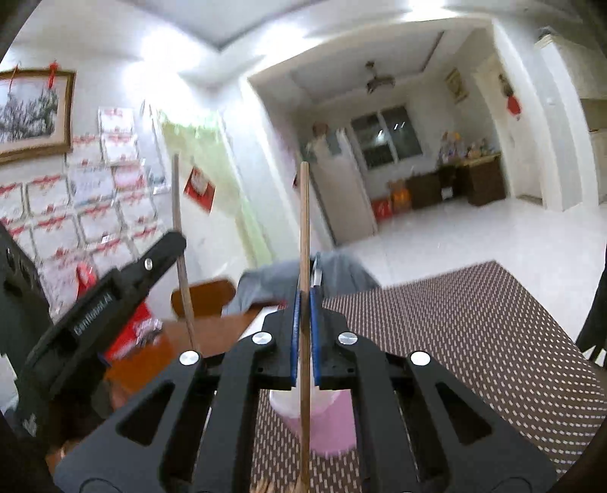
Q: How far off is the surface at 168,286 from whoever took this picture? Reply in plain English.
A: About 1.16 meters from the camera.
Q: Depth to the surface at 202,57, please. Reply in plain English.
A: Somewhere near 1.54 meters.
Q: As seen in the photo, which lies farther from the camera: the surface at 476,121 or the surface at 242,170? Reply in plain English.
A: The surface at 476,121 is deeper.
